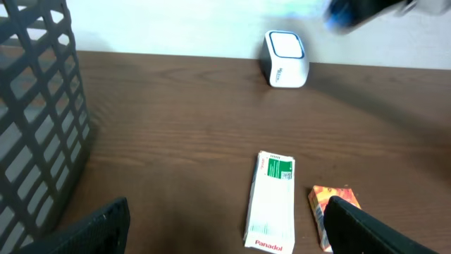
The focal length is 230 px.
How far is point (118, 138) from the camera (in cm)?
35.0
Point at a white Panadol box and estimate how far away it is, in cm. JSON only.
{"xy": [270, 225], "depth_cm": 25.5}
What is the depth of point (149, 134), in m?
0.36
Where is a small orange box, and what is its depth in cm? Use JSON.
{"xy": [321, 193], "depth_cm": 28.8}
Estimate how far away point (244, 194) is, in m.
0.30
